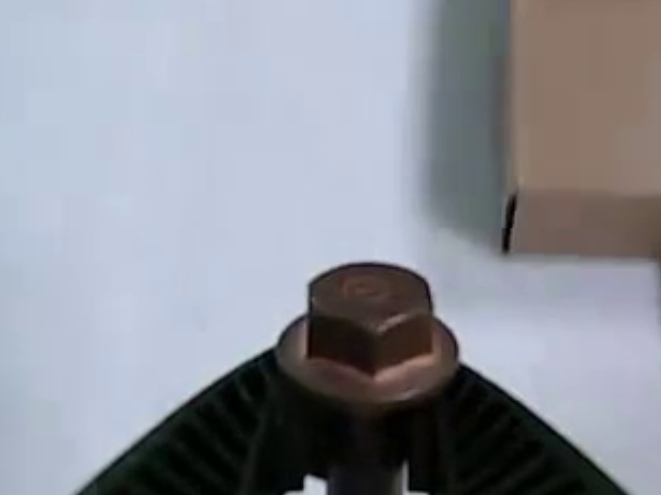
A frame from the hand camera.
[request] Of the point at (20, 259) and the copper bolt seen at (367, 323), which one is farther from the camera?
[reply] Probably the point at (20, 259).
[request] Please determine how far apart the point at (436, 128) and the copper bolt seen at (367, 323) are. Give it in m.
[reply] I get 0.298 m.
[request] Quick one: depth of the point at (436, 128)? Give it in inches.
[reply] Maybe 15.7 in.
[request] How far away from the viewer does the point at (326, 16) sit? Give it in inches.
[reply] 16.8 in from the camera.
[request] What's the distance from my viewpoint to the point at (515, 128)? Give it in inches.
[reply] That's 13.3 in.
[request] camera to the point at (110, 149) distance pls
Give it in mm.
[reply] Estimated at 407 mm.
